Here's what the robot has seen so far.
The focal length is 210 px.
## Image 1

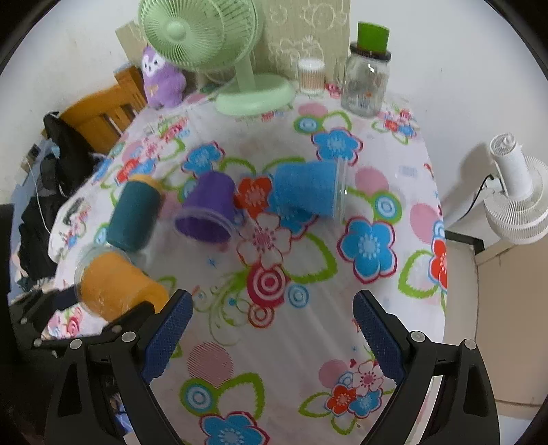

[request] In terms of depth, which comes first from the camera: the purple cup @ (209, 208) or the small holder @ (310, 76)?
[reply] The purple cup.
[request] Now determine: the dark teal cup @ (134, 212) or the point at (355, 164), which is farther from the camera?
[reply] The point at (355, 164).
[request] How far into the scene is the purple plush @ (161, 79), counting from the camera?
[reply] ~348 millimetres.
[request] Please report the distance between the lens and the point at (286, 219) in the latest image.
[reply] ~265 millimetres.
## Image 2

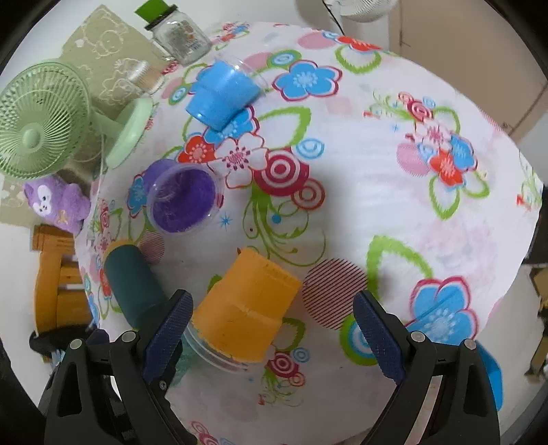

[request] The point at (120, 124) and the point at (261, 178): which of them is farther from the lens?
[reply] The point at (120, 124).
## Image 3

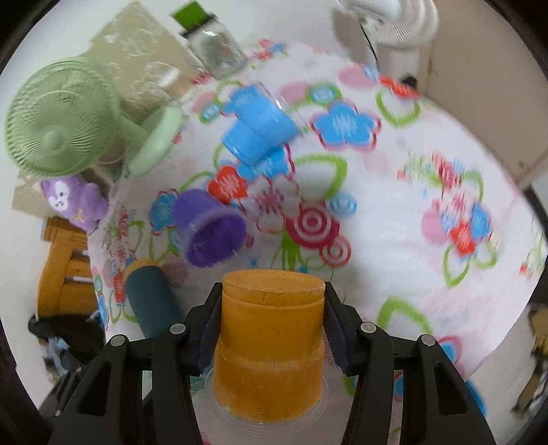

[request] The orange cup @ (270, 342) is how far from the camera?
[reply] ~81 millimetres.
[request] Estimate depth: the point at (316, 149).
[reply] ~225 millimetres.
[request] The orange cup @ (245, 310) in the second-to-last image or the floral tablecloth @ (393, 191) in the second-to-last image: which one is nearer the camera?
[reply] The orange cup.
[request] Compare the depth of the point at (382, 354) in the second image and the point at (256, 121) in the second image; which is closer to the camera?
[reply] The point at (382, 354) in the second image.
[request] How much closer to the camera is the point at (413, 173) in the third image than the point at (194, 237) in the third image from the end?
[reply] 78 millimetres.
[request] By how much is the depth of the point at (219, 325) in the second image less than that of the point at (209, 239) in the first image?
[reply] 133 millimetres.
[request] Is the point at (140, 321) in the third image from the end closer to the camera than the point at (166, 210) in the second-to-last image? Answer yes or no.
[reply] Yes.
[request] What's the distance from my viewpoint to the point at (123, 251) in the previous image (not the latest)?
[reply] ~216 millimetres.
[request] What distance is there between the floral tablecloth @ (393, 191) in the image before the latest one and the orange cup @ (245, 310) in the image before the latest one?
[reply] ~152 millimetres.
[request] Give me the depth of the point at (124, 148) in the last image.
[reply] ~387 millimetres.
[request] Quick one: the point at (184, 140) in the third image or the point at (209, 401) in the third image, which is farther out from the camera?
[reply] The point at (184, 140) in the third image.
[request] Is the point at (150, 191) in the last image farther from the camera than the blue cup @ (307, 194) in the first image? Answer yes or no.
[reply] Yes.
